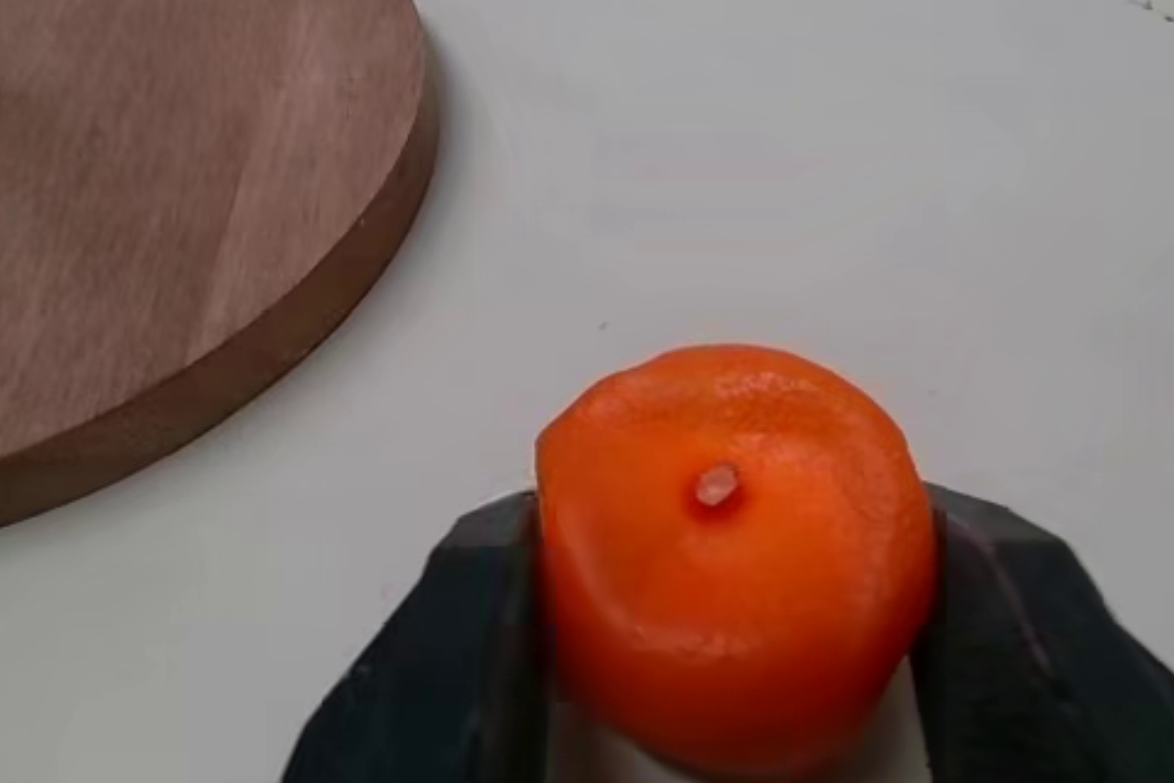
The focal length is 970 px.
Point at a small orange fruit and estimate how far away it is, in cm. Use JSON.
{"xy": [740, 550], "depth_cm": 8.3}
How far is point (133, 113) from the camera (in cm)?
14.3
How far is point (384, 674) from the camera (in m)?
0.069
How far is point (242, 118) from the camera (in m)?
0.142
